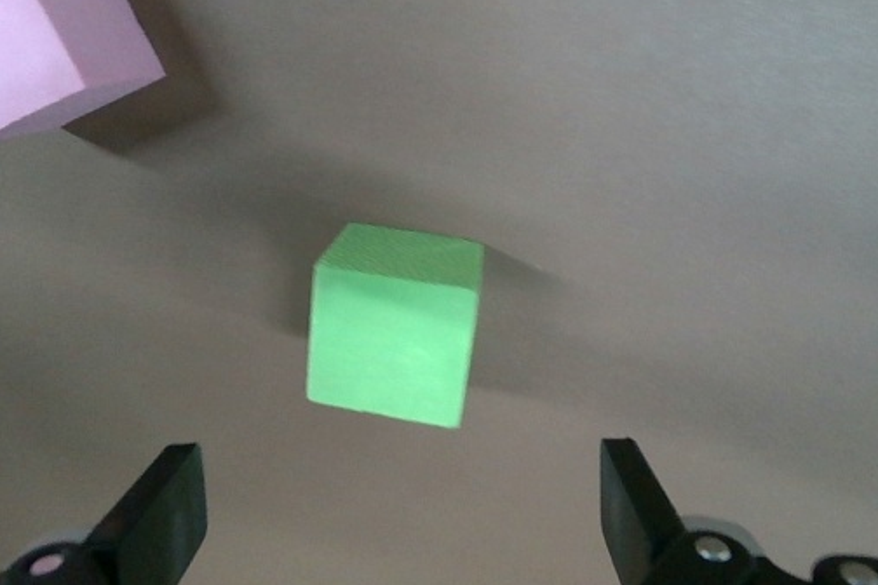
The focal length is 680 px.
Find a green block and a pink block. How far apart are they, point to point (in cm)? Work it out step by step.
Green block: pixel (391, 324), depth ~ 25.1 cm
Pink block: pixel (20, 30), depth ~ 23.4 cm
Gap in the image plane ~ 16.6 cm
Depth gap = 25.1 - 23.4 = 1.7 cm
Total distance = sqrt(gap in the image plane**2 + depth gap**2) = sqrt(16.6**2 + 1.7**2) = 16.7 cm
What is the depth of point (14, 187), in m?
0.317
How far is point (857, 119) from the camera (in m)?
0.275
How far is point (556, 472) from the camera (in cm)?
33.1
